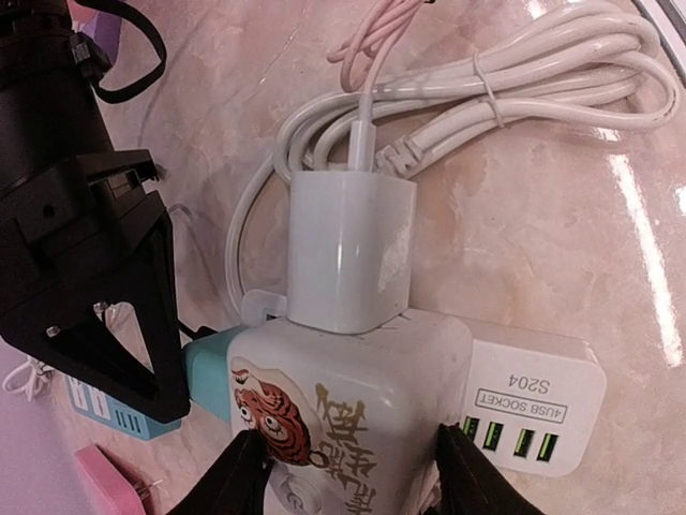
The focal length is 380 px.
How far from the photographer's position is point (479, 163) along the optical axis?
0.151m

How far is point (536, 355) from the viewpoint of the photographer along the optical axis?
11.1 cm

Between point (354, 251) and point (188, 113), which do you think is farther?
point (188, 113)

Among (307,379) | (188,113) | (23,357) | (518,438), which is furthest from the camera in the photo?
(23,357)

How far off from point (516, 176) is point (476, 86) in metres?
0.042

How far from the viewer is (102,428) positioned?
32.5 centimetres

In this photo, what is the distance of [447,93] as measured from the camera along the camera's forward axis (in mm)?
133

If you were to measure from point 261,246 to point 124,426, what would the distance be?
19.0 centimetres

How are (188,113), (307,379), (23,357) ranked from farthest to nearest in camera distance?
(23,357) → (188,113) → (307,379)

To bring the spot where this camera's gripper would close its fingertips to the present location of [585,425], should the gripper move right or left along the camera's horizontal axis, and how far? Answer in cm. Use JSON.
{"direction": "right", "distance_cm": 8.3}

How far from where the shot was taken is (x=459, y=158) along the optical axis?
0.155m

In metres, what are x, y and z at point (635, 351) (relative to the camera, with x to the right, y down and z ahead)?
(0.121, 0.039, 0.122)

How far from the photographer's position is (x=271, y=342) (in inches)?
3.48

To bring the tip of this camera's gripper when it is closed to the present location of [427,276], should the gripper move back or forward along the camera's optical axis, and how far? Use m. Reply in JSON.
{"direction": "forward", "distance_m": 0.069}

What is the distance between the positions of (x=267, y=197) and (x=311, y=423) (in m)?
0.144

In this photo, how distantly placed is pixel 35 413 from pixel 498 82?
65.4cm

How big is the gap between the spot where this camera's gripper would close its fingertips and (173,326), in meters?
0.070

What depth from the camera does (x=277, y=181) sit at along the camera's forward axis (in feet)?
0.652

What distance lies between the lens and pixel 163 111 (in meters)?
0.246

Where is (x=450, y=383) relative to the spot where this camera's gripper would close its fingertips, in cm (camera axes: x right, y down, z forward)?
(2.7, -1.7, 0.1)

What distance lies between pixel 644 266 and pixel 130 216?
191 millimetres

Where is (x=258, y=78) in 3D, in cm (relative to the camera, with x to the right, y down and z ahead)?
(-5.1, -10.6, 20.4)

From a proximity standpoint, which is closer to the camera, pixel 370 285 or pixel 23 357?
pixel 370 285

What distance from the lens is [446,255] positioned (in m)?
0.160

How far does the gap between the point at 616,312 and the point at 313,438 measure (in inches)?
5.04

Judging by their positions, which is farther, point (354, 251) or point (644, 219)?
point (644, 219)

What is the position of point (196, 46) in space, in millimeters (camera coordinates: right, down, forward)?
(-106, -153, 230)
